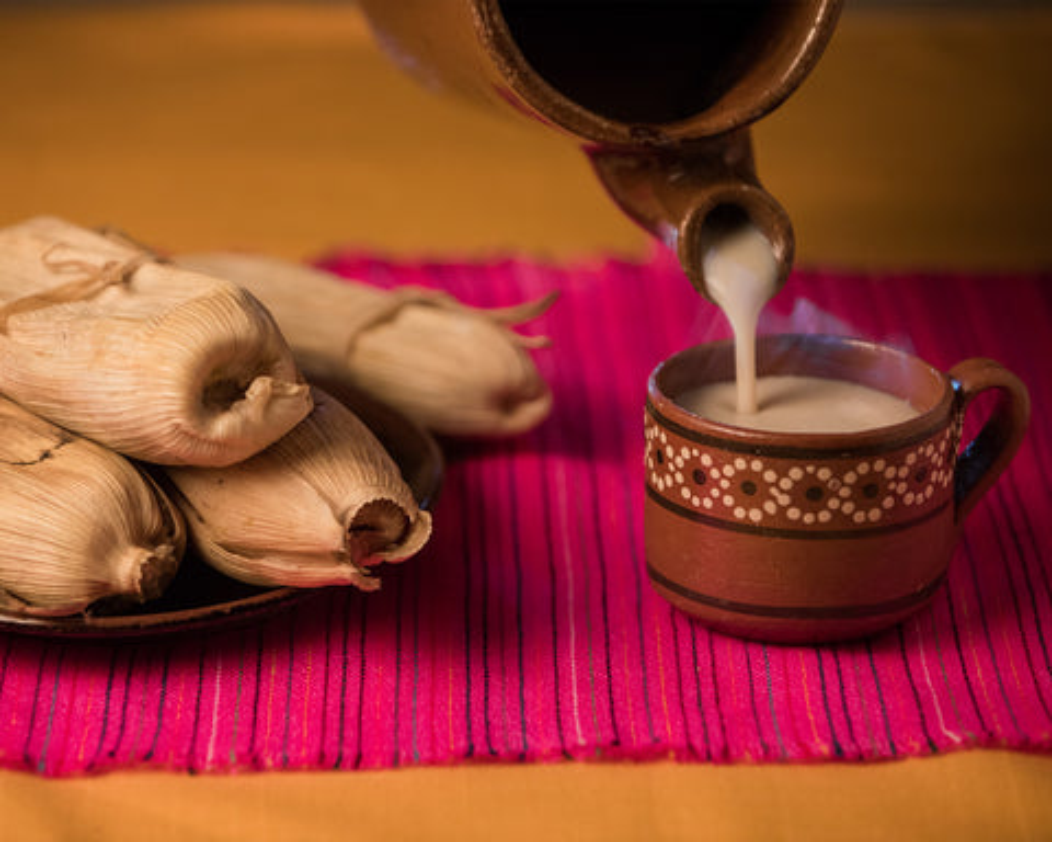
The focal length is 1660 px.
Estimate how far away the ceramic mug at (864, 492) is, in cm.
66.9
